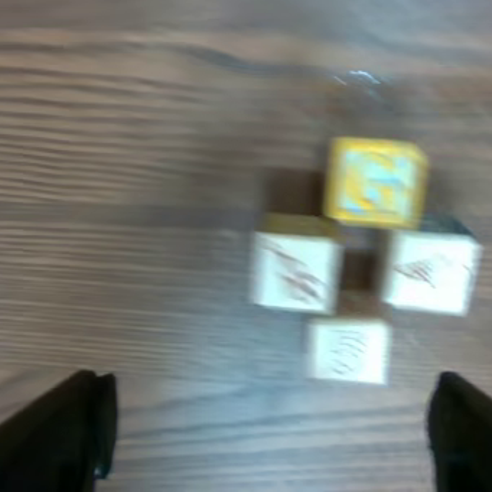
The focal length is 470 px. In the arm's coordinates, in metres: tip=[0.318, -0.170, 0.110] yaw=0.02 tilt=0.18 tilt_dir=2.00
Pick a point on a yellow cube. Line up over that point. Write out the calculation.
Yellow cube: at (377, 169)
Where the gripper would land: (270, 256)
Gap right in the picture ≈ 0.038 m
Gap up in the picture ≈ 0.033 m
Picture right, in the arm's axes = (cos(yaw), sin(yaw)) = (cos(0.02), sin(0.02)) = (1.000, 0.020)
Picture up, in the arm's axes = (-sin(yaw), cos(yaw)) = (-0.020, 1.000)
Move = gap right * picture right + gap up * picture up = 0.038 * (1.000, 0.020) + 0.033 * (-0.020, 1.000) = (0.037, 0.034) m
Target = tip + move = (0.318, -0.170) + (0.037, 0.034) = (0.355, -0.136) m
Distance to move = sqrt(0.037^2 + 0.034^2) = 0.050 m
Already lined up (within 0.02 m)? 0.050 >= 0.02, so no
